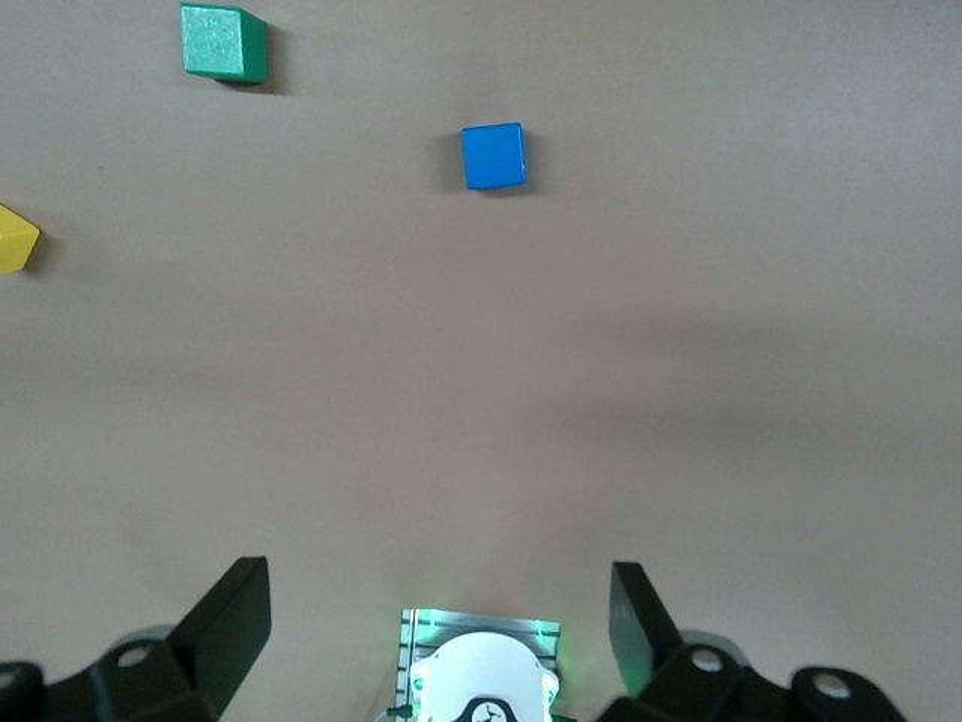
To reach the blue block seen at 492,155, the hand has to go right.
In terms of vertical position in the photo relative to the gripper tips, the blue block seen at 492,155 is further up.
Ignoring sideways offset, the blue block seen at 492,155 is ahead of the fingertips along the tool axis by 35 cm.
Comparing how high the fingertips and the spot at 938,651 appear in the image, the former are higher.
